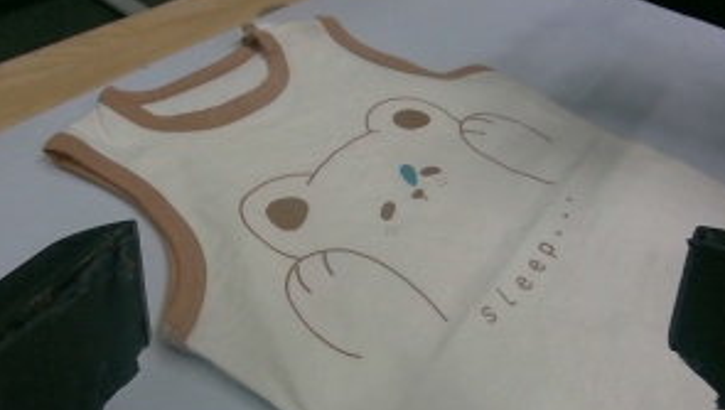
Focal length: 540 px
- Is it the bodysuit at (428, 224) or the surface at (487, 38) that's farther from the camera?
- The surface at (487, 38) lies farther out.
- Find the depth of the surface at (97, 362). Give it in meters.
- The camera is 0.071 m from the surface at (97, 362).
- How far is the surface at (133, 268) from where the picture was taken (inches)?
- About 3.2 in from the camera.
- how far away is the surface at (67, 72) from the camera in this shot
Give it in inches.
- The camera is 14.7 in from the surface at (67, 72).
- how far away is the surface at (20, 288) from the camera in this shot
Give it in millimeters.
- Roughly 65 mm from the viewpoint.
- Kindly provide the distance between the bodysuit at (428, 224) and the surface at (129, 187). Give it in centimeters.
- Around 15.2 cm.
